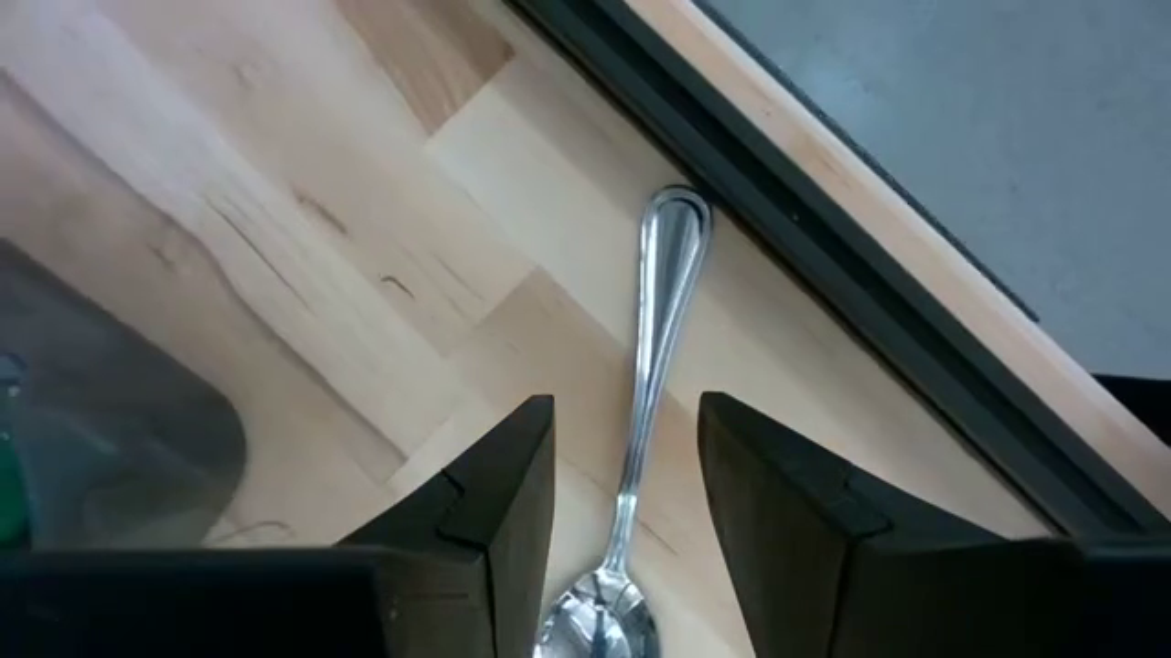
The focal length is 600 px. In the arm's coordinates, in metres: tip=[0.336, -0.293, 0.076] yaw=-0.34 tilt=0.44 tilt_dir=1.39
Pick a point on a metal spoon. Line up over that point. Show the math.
Metal spoon: at (599, 622)
Going straight down, the gripper lands at: (635, 405)
Offset right in the picture ≈ -0.011 m
Offset up in the picture ≈ -0.065 m
Picture right, in the arm's axes = (cos(yaw), sin(yaw)) = (cos(-0.34), sin(-0.34)) = (0.943, -0.333)
Picture up, in the arm's axes = (-sin(yaw), cos(yaw)) = (0.333, 0.943)
Move = offset right × picture right + offset up × picture up = -0.011 × (0.943, -0.333) + (-0.065) × (0.333, 0.943) = (-0.032, -0.058) m
New position = tip + move = (0.336, -0.293) + (-0.032, -0.058) = (0.304, -0.351) m
Distance to move = √((-0.032)² + (-0.058)²) = 0.066 m
Lined up to begin with (within 0.02 m)? 0.066 ≥ 0.02, so no
